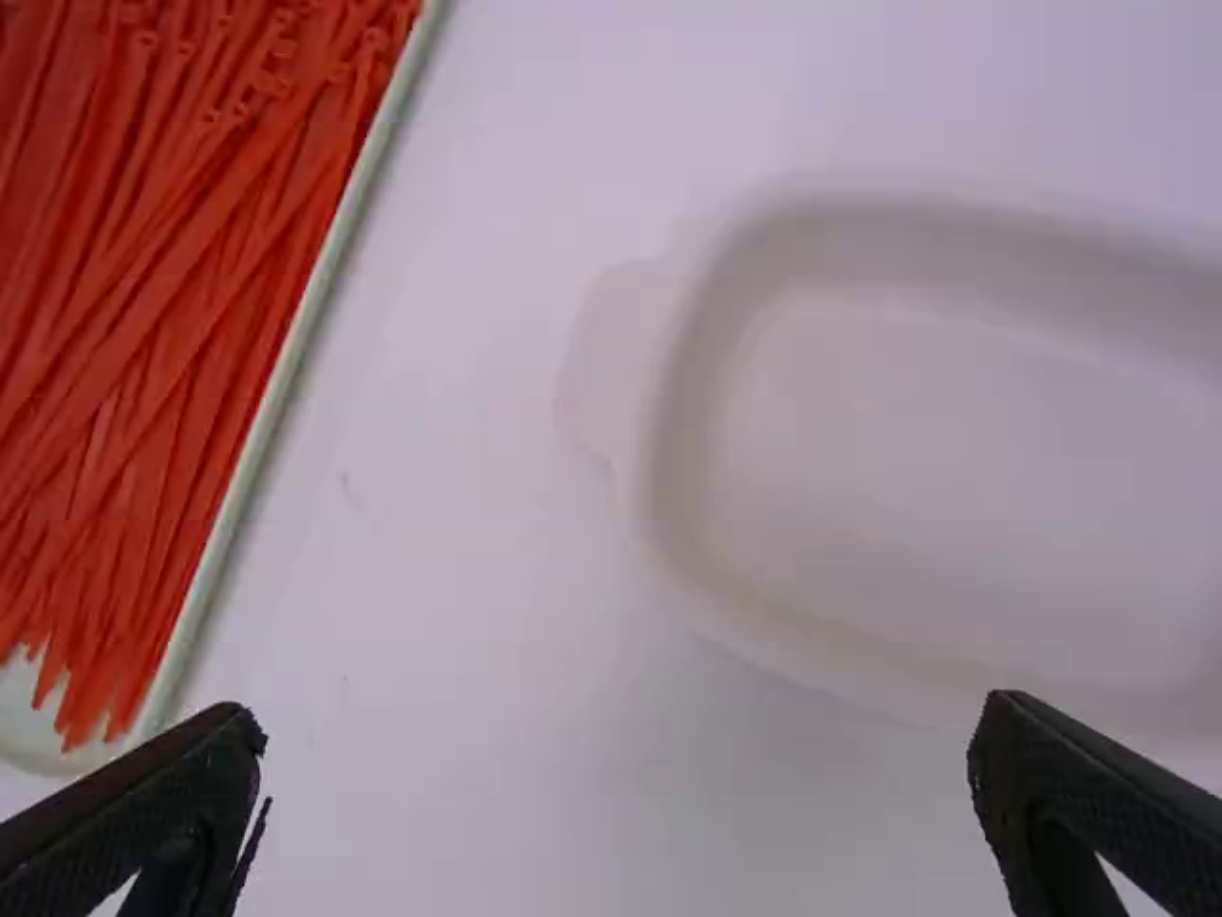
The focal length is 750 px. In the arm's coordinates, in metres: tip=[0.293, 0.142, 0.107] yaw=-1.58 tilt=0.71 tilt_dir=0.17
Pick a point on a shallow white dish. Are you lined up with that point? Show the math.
Shallow white dish: at (917, 440)
Where the gripper would land if lowered straight down: (690, 689)
Error right in the image ≈ 0.073 m
Error up in the image ≈ 0.076 m
Image right, in the arm's axes = (cos(yaw), sin(yaw)) = (cos(-1.58), sin(-1.58)) = (-0.009, -1.000)
Image up, in the arm's axes = (-sin(yaw), cos(yaw)) = (1.000, -0.009)
Move = error right * image right + error up * image up = 0.073 * (-0.009, -1.000) + 0.076 * (1.000, -0.009) = (0.075, -0.074) m
Goal = tip + move = (0.293, 0.142) + (0.075, -0.074) = (0.368, 0.068) m
Distance to move = sqrt(0.075^2 + (-0.074)^2) = 0.105 m
Lined up (within 0.02 m)? 0.105 >= 0.02, so no
